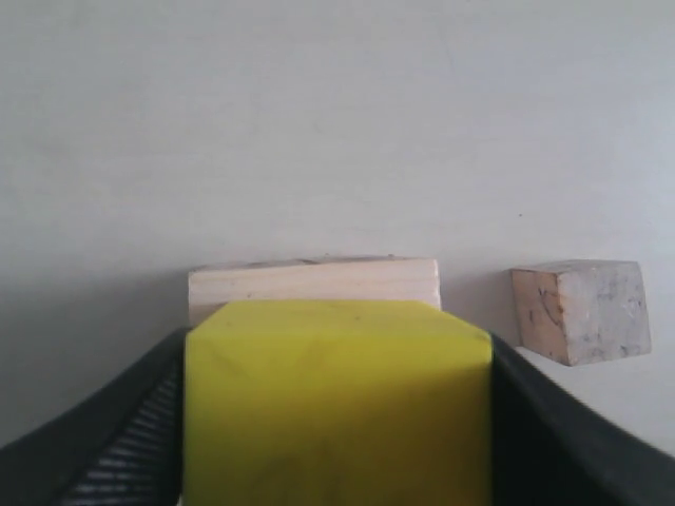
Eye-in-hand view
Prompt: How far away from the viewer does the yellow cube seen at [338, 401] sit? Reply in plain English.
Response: The z-distance from the camera to the yellow cube seen at [338, 401] is 3.9 inches.

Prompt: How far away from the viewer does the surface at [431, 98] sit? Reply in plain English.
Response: The z-distance from the camera to the surface at [431, 98] is 9.9 inches.

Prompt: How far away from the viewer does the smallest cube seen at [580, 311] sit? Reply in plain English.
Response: The z-distance from the camera to the smallest cube seen at [580, 311] is 8.5 inches.

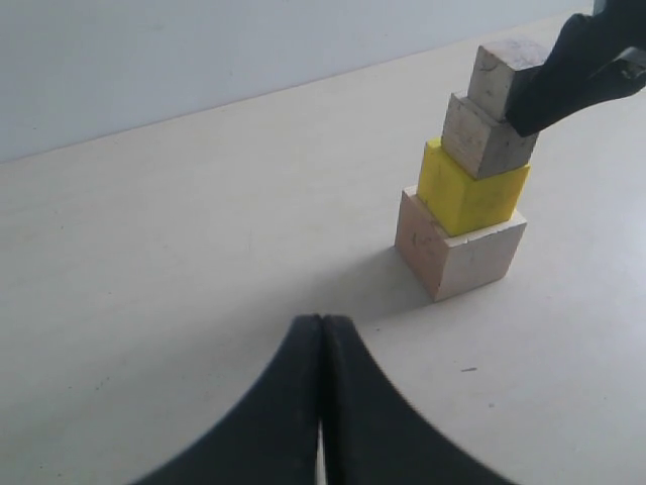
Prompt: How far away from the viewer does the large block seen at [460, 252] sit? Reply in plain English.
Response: The z-distance from the camera to the large block seen at [460, 252] is 16.6 inches.

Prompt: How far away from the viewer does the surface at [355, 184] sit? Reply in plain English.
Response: The z-distance from the camera to the surface at [355, 184] is 23.1 inches.

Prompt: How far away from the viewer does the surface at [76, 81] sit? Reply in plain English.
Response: The z-distance from the camera to the surface at [76, 81] is 23.6 inches.

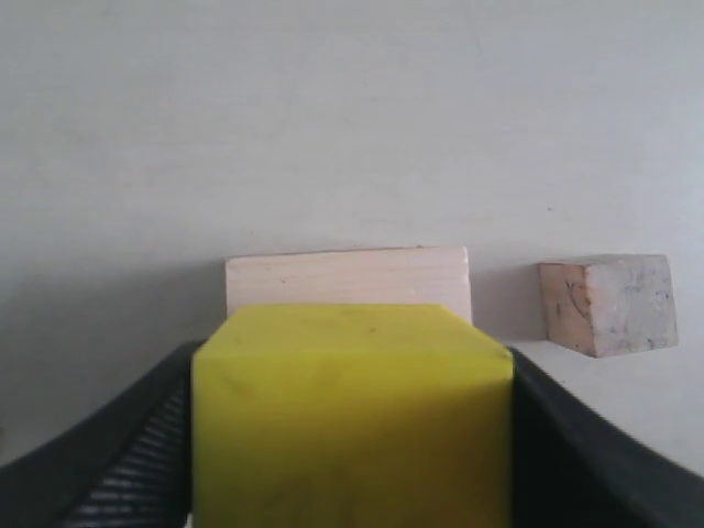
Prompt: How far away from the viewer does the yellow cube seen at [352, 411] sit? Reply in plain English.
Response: The z-distance from the camera to the yellow cube seen at [352, 411] is 4.0 inches.

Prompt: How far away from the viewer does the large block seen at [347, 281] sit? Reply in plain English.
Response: The z-distance from the camera to the large block seen at [347, 281] is 6.8 inches.

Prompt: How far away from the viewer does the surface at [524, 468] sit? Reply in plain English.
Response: The z-distance from the camera to the surface at [524, 468] is 3.8 inches.

